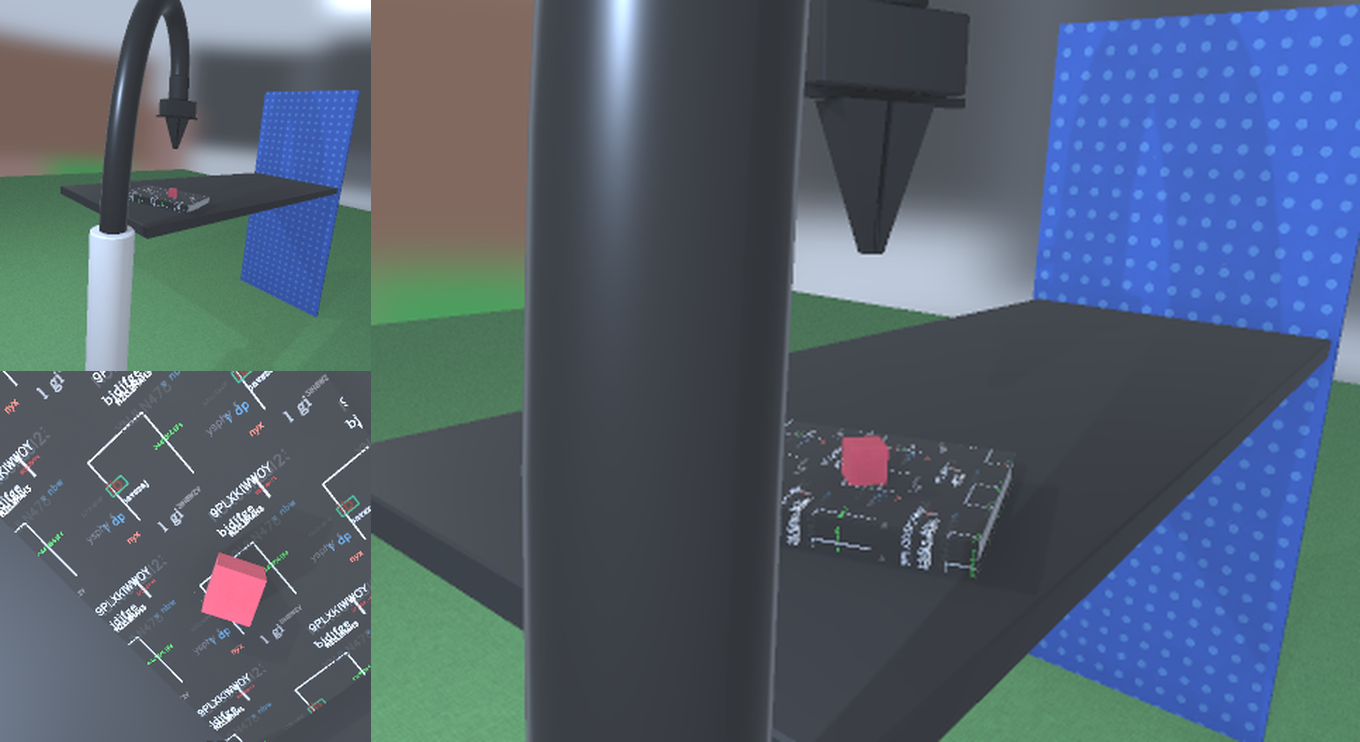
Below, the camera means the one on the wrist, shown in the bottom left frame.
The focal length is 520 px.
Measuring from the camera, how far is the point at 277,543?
26.6 cm

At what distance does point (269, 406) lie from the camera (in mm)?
251

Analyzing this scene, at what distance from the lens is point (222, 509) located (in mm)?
264

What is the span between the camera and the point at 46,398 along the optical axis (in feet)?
0.856

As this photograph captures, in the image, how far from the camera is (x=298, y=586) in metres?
0.270

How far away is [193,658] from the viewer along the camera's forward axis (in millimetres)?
286

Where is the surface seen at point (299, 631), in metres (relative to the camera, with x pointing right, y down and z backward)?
(0.063, 0.041, -0.276)

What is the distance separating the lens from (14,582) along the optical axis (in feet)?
1.014

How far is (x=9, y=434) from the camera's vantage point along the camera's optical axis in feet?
0.875

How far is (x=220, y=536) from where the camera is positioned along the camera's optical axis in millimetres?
268
